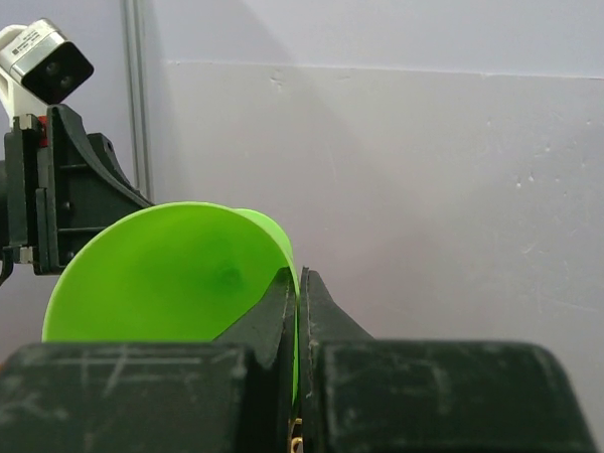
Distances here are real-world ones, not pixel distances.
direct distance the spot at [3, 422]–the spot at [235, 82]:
726 mm
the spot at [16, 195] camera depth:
226 mm
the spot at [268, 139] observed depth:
680 mm
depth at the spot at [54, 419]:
31 mm
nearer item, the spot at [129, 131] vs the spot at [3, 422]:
the spot at [3, 422]
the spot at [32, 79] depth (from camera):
249 mm
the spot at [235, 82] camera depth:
697 mm
